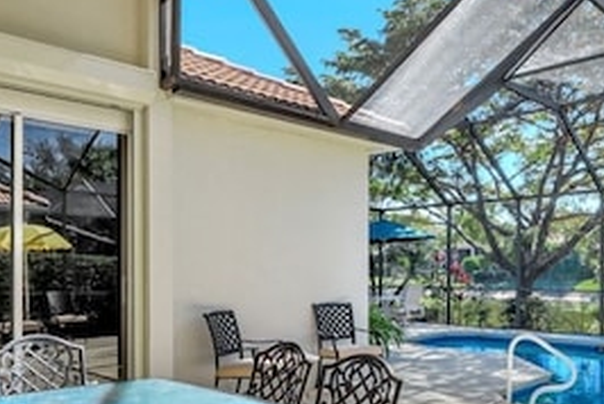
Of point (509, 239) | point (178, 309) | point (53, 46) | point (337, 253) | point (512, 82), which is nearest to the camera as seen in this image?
point (53, 46)

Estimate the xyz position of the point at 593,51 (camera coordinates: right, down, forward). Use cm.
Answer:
(378, -191, 767)

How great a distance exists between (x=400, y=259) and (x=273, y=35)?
9414 mm

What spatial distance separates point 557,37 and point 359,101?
2748mm

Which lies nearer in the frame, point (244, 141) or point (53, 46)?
point (53, 46)

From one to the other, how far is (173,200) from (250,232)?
1.00m

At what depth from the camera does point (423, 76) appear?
678cm

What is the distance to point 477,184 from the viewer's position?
41.1 ft

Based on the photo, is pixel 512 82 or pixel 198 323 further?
pixel 512 82

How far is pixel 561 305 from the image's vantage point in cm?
1154

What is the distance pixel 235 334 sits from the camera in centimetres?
588

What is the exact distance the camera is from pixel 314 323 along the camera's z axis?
272 inches

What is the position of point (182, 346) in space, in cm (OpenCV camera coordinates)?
(-114, 143, 577)

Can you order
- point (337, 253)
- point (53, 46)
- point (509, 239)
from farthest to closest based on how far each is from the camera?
point (509, 239), point (337, 253), point (53, 46)

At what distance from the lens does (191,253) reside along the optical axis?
594cm

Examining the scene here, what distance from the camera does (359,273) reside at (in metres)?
7.52

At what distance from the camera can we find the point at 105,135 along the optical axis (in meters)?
5.45

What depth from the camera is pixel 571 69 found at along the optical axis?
827cm

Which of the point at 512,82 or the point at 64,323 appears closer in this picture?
the point at 64,323

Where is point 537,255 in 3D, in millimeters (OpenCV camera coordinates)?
(4853, 1126, 11806)

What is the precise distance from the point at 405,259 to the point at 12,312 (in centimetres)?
1057

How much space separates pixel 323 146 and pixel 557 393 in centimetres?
432

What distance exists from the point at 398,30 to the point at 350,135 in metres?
1.35
